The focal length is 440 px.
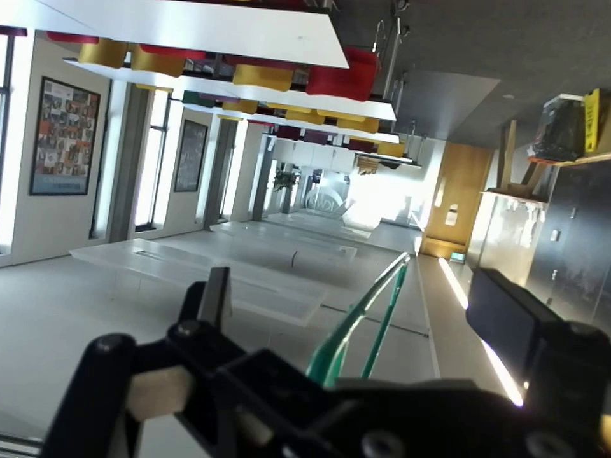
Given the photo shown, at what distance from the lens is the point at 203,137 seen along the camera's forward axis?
25.529ft

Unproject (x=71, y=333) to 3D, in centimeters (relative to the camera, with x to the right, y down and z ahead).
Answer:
(-180.4, 81.0, 319.8)

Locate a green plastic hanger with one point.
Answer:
(324,361)

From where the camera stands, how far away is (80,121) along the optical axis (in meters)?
4.787

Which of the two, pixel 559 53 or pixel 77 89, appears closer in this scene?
pixel 559 53

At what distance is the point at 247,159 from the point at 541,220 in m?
4.905

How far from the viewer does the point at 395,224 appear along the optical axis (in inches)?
334.86

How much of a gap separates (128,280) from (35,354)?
1.920 metres

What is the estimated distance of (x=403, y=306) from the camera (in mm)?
5946

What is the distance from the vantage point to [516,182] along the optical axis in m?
7.302

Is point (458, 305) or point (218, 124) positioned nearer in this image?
point (458, 305)

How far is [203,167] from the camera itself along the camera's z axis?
8.006 m

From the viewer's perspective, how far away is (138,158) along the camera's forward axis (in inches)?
226.03

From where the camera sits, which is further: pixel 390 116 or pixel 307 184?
pixel 307 184

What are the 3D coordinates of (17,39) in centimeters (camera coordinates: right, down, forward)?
(-280.7, -185.8, 398.7)

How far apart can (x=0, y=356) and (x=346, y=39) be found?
12.502ft

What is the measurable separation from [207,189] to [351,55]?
5.566 meters

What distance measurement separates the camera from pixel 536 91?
5036 mm
